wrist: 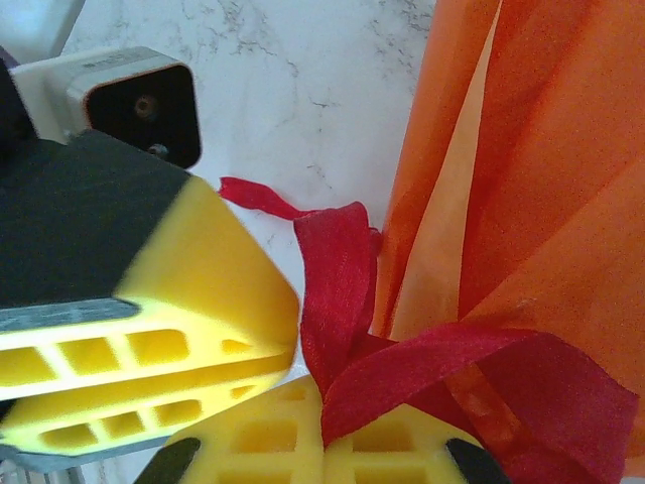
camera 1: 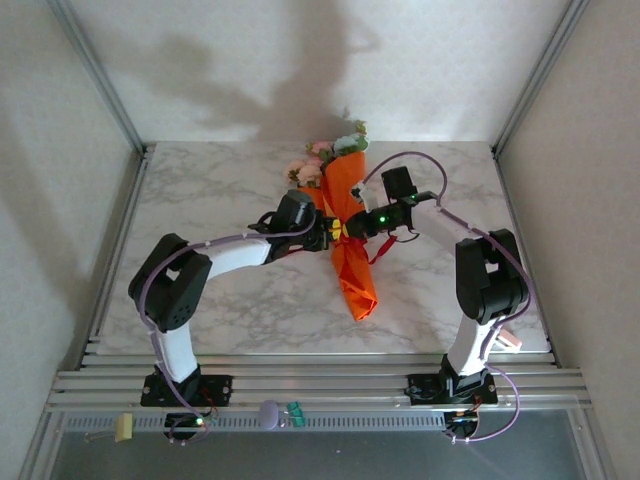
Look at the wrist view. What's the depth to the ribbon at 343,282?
8.5cm

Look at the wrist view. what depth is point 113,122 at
12.6cm

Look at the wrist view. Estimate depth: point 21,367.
6.8cm

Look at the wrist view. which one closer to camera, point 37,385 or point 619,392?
point 37,385

